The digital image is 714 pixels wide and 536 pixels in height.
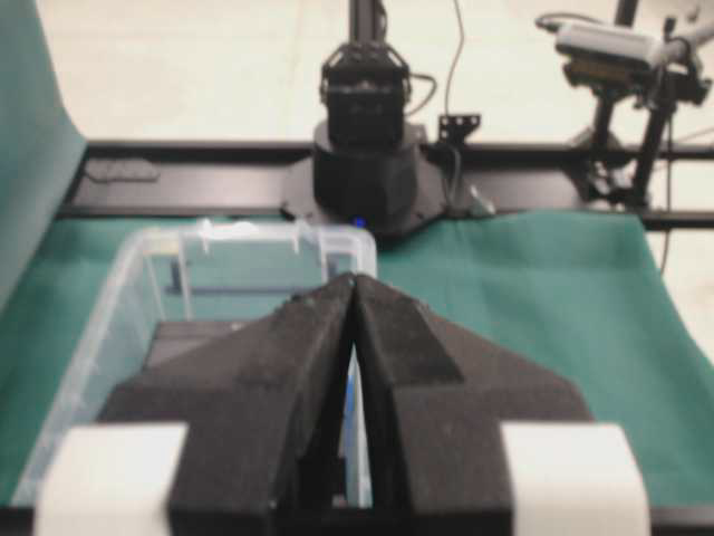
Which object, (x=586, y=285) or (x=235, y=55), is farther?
(x=235, y=55)

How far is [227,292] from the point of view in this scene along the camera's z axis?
0.544 meters

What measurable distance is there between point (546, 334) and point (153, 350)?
34.4 cm

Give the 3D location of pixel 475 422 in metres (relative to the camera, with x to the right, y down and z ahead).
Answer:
(0.014, 0.016, 0.073)

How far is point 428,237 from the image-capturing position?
74.3 cm

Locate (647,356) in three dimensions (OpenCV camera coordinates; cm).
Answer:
(26.3, 8.1, 61.5)

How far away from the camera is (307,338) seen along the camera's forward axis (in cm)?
10.0

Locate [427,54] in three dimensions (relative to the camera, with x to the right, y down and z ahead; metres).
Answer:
(0.276, -0.692, 2.349)

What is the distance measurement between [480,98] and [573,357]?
1.581 meters

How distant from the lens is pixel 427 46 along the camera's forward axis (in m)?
2.406

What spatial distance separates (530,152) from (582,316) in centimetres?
28.4

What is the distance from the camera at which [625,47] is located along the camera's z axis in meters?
0.532

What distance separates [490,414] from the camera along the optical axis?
0.074m

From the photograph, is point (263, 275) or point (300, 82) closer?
point (263, 275)

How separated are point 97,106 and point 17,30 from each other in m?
1.293

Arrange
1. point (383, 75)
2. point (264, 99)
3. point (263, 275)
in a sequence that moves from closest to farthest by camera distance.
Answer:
point (263, 275), point (383, 75), point (264, 99)

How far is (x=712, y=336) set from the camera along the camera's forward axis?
2.684 feet

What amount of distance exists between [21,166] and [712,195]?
104.6 centimetres

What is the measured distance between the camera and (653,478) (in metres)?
0.516

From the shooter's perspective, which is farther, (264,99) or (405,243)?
(264,99)

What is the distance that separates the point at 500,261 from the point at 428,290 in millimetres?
90

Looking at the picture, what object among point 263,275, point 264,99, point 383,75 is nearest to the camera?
point 263,275

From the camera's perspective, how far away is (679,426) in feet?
1.822
